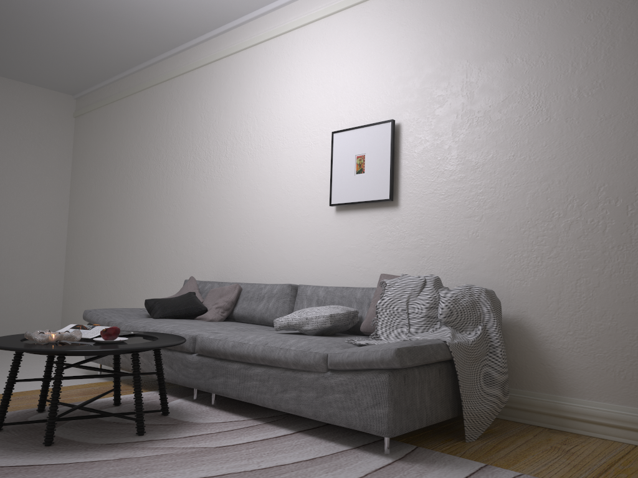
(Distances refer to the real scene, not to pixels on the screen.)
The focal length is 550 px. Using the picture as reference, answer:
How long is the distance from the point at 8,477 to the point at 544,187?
2.91 meters

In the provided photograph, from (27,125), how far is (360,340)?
6159 millimetres

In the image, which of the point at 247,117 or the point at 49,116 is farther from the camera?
the point at 49,116

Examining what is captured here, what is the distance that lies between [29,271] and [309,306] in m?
4.96

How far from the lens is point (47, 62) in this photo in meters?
6.37

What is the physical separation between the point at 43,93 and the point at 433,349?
6.82 m

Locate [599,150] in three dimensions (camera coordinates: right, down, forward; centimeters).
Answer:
(140, -48, 299)

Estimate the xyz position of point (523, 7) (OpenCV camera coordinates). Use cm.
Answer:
(110, -141, 335)

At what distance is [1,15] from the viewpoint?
206 inches

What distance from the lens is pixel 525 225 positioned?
10.6 ft

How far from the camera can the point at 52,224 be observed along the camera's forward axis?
7.28 meters

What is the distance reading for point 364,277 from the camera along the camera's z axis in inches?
158

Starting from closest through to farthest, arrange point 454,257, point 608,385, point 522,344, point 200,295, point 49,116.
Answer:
point 608,385 → point 522,344 → point 454,257 → point 200,295 → point 49,116

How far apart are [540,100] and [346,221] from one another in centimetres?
161

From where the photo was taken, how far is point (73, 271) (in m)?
7.19

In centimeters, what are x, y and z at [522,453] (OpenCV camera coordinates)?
(85, 100, 257)

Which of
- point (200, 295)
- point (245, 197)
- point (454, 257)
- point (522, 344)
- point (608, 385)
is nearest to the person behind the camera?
point (608, 385)

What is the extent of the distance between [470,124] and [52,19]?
4234 mm

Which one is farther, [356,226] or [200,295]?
[200,295]

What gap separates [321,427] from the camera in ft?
9.44

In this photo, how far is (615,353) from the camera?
286 cm

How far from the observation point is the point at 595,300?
2949 millimetres
